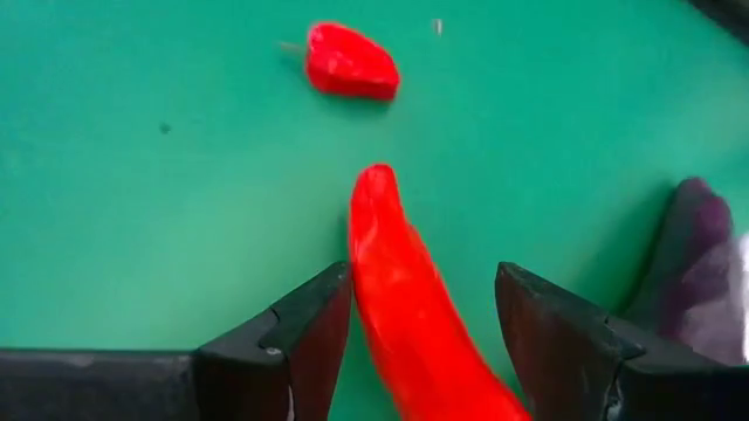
- the dark eggplant at 696,275 along-axis offset from the fingertips (centimetres): 4.6
- depth of the long red pepper at 404,304 (centimetres): 11.1
- fingertip-to-dark eggplant at 696,275 lateral offset (centimetres; use signs: + is right): +12.7
- the long red pepper at 404,304 in-plane end effector correction (centimetres; use signs: + is right and up): -0.2, -0.8
